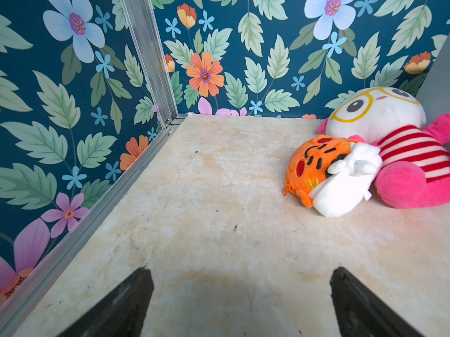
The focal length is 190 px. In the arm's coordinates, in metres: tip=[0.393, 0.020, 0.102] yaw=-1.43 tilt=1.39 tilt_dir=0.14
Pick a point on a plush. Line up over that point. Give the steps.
Plush: pixel (424, 177)
Going straight down, the gripper lands at: (248, 334)
Error right in the picture ≈ 0.182 m
Error up in the picture ≈ 0.101 m
Picture right, in the arm's axes = (cos(yaw), sin(yaw)) = (cos(-1.43), sin(-1.43)) = (0.140, -0.990)
Picture up, in the arm's axes = (-sin(yaw), cos(yaw)) = (0.990, 0.140)
Move = error right · picture right + error up · picture up = 0.182 · (0.140, -0.990) + 0.101 · (0.990, 0.140) = (0.125, -0.166) m
Goal = tip + move = (0.393, 0.020) + (0.125, -0.166) = (0.518, -0.146) m
Distance to move = √(0.125² + (-0.166)²) = 0.208 m
Lined up to begin with (within 0.02 m)? 0.208 ≥ 0.02, so no
